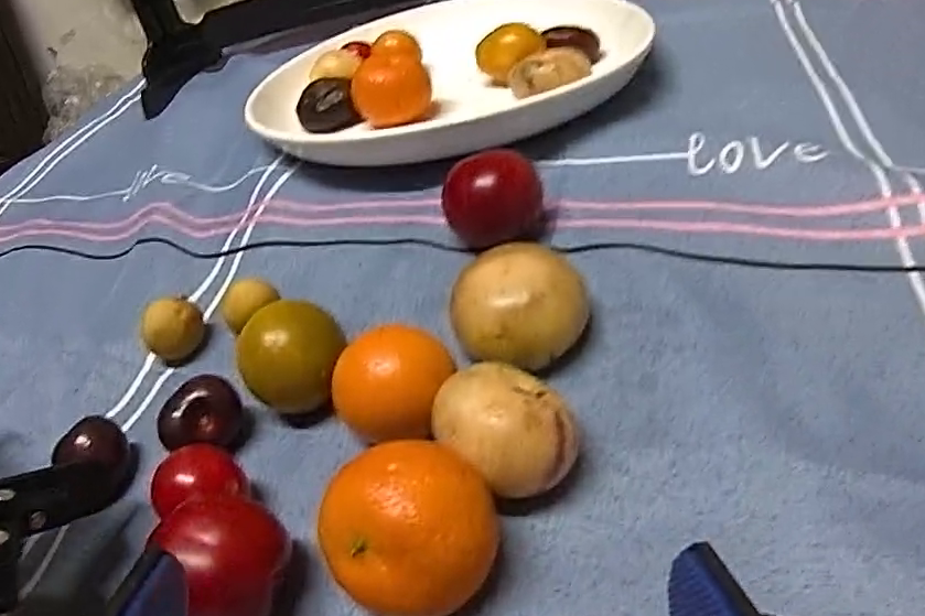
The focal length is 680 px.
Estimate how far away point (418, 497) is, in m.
0.150
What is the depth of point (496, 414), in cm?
16.9
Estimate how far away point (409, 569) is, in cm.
14.7
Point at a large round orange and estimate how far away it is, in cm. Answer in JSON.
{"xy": [408, 528], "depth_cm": 14.7}
